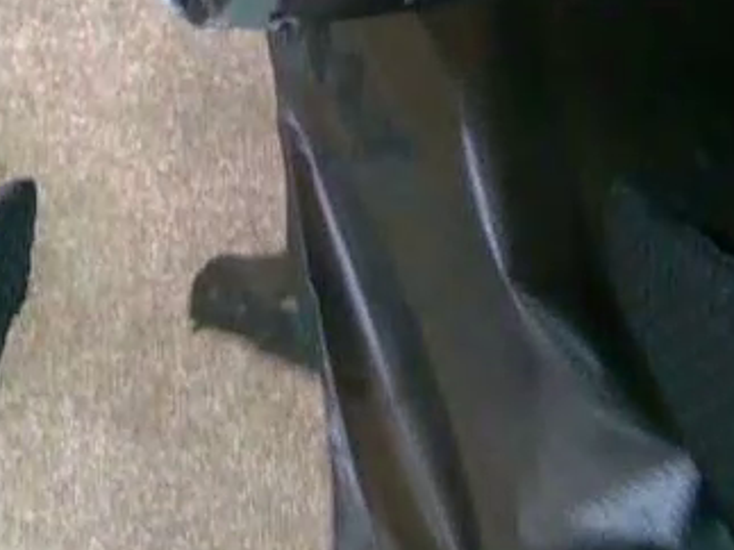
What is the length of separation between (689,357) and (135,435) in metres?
0.304

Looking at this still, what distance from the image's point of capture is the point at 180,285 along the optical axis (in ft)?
1.274

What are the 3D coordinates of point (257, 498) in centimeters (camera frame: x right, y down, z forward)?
(-5.6, 8.5, 37.3)

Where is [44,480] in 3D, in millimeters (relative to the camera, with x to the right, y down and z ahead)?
(-157, 76, 344)

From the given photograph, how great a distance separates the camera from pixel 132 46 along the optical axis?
415 mm

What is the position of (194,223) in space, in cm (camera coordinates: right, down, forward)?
(-9.6, -2.1, 40.0)

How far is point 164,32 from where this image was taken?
42.3 centimetres

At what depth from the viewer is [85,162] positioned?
389mm

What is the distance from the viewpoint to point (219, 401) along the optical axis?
37.9cm

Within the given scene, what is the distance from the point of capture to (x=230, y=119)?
422 mm

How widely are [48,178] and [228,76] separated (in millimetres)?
114

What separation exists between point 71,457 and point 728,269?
32.1 centimetres

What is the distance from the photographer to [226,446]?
1.229ft

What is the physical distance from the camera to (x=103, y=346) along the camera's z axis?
368 mm

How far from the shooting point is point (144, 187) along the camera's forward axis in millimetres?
396
